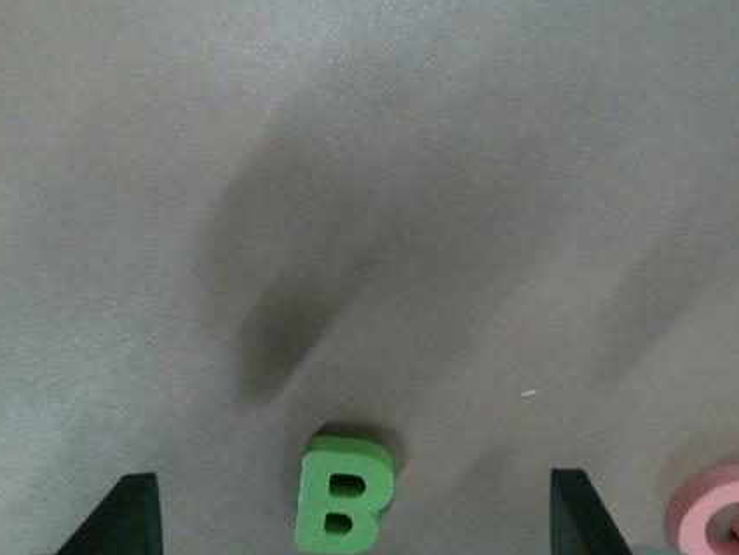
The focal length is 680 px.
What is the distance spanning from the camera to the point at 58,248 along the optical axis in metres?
0.173

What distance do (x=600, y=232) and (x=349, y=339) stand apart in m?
0.071

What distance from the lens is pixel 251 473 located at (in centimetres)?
19.2

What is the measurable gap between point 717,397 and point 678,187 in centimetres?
6.1

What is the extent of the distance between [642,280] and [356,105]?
8.7 cm

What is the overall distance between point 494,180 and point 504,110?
0.69 inches

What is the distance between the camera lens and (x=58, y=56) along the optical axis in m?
0.159

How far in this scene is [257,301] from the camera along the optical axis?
0.581 feet

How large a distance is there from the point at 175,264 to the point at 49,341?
1.57 inches

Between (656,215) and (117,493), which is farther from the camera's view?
(656,215)

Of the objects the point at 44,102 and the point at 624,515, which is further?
the point at 624,515

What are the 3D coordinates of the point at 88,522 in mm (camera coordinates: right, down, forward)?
(-52, 46, 130)

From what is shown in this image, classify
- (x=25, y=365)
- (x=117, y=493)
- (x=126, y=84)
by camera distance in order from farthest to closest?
(x=25, y=365), (x=126, y=84), (x=117, y=493)

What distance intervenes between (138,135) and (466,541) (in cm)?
14.3

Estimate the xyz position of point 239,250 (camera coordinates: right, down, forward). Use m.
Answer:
(-0.033, -0.007, 0.173)

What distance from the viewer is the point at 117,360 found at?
18.2 cm

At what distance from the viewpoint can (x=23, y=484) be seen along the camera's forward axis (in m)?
0.192

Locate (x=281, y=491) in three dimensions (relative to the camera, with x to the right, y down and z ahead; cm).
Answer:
(-2.4, 6.0, 19.4)

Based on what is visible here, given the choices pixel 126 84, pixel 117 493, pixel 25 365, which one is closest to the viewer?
pixel 117 493

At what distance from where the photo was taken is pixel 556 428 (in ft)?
0.615

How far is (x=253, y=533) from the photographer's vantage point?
197mm

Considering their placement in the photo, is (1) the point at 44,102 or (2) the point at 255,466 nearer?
(1) the point at 44,102

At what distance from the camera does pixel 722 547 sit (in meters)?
0.194
